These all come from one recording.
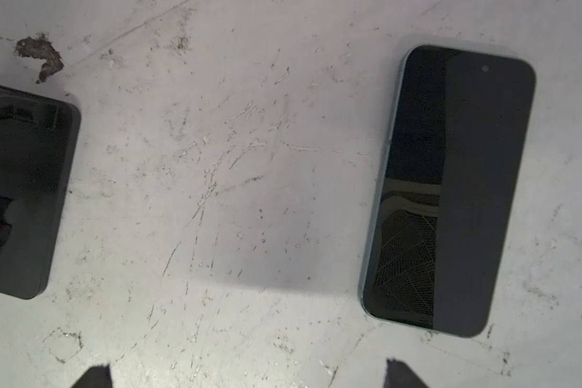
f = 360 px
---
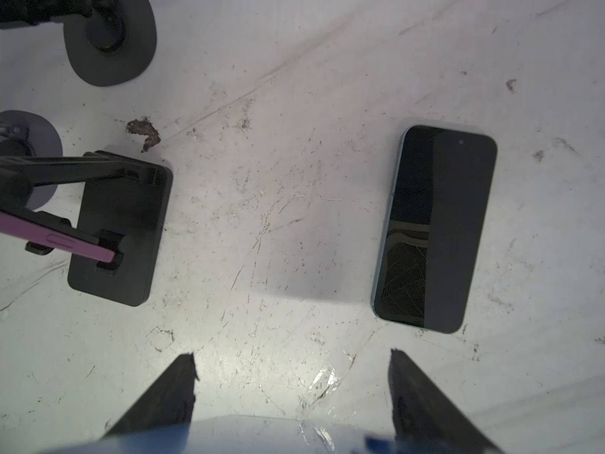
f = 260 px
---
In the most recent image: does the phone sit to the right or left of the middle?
Right

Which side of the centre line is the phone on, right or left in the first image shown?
Right

